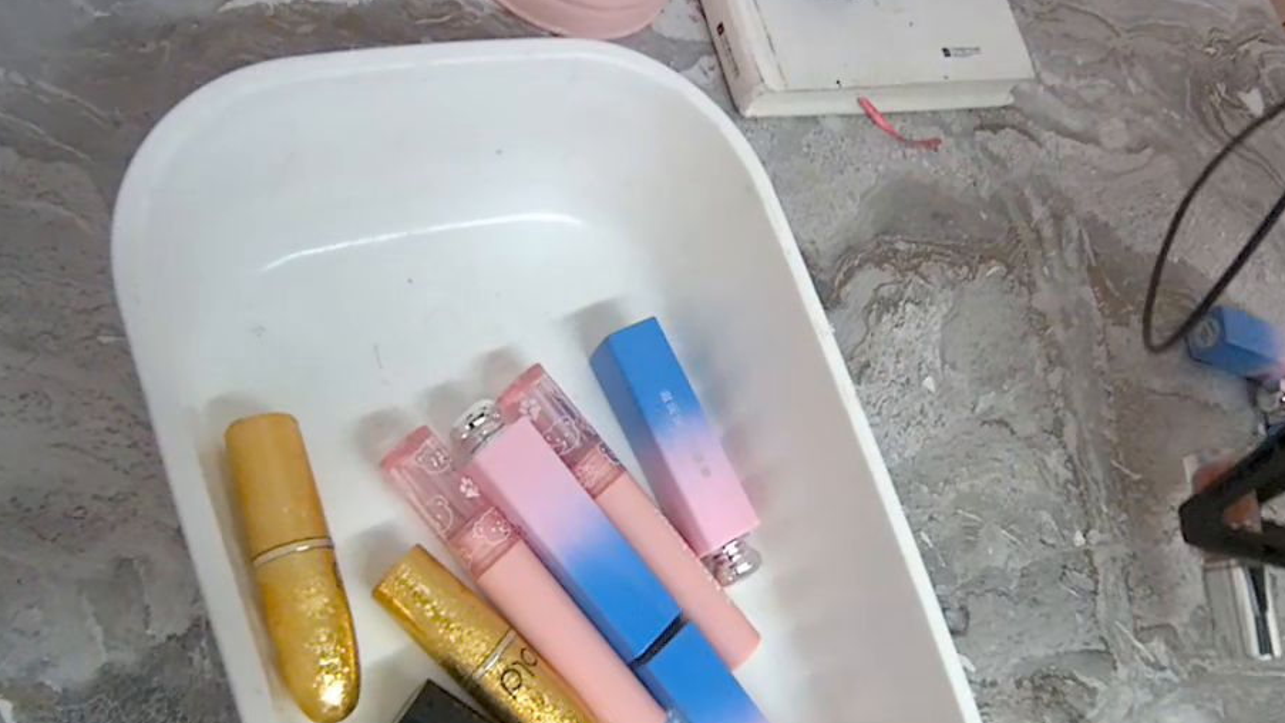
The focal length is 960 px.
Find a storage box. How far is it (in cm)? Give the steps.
Pixel: (414, 70)
Edges: (238, 711), (895, 496)
Apparent size = sqrt((895 - 238)^2 + (711 - 496)^2) = 691 px
True size: about 16.5 cm
Distance = focal length * true size / apparent size = 960 * 16.5 / 691 = 22.9 cm
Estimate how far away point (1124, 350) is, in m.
0.425
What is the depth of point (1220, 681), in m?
0.397
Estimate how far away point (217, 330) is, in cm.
25.7
